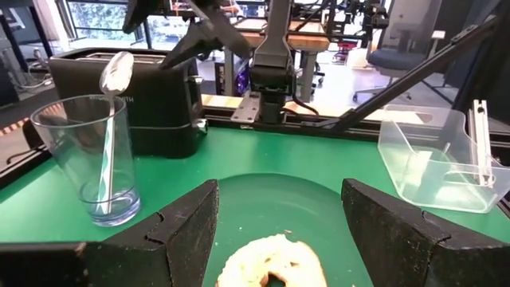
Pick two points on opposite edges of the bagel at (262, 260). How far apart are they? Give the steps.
Actual size ≈ 8.9 cm
Opposite edges: (227, 260), (319, 260)
Size in pixels = 319 − 227 = 92 px
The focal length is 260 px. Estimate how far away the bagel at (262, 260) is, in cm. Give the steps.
Depth = focal length × actual size / size in pixels = 260 × 8.9 / 92 = 25.2 cm
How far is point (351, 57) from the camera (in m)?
3.77
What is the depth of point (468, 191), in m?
0.34
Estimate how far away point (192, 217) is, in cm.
7.4
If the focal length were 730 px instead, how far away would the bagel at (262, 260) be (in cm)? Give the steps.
Depth = focal length × actual size / size in pixels = 730 × 8.9 / 92 = 70.6 cm
